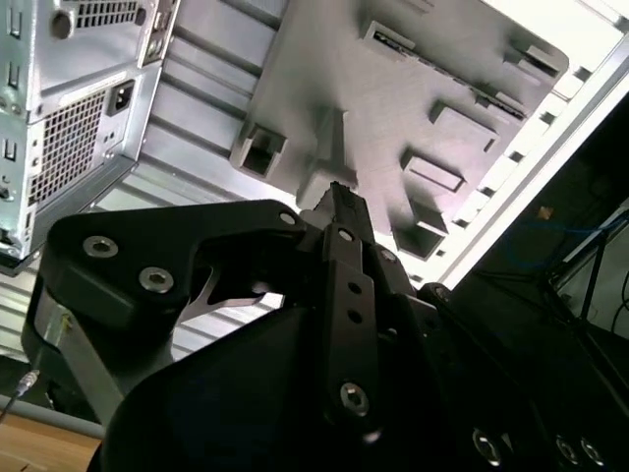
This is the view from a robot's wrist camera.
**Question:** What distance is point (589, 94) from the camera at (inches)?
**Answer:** 12.6 inches, roughly.

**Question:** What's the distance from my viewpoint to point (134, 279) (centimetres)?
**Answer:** Looks like 7.4 centimetres.

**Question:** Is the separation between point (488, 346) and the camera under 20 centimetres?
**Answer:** yes

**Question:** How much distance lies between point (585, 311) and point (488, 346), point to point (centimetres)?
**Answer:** Best guess: 124.5 centimetres.

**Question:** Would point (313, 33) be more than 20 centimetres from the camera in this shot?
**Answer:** yes

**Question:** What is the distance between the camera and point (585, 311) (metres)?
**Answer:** Depth: 1.098 metres.

